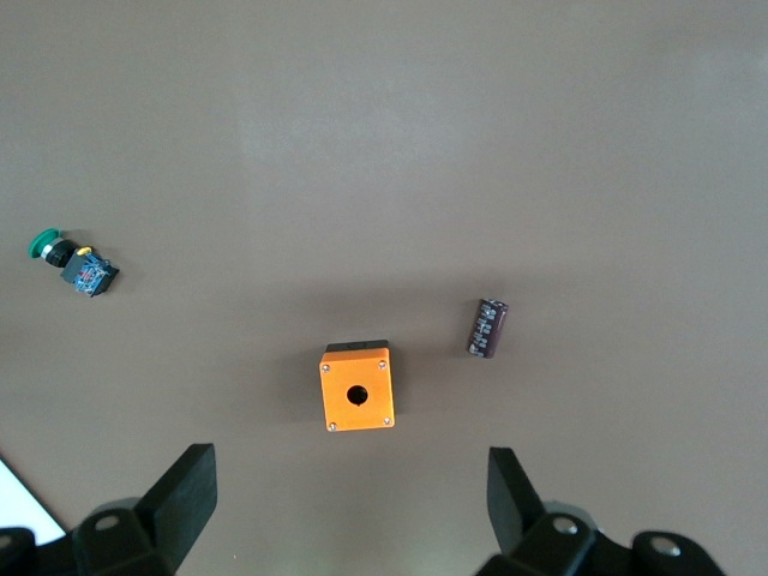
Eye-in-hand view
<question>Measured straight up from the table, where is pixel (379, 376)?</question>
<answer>6.0 cm</answer>
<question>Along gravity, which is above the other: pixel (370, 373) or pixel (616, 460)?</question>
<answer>pixel (370, 373)</answer>
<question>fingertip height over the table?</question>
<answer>36.4 cm</answer>
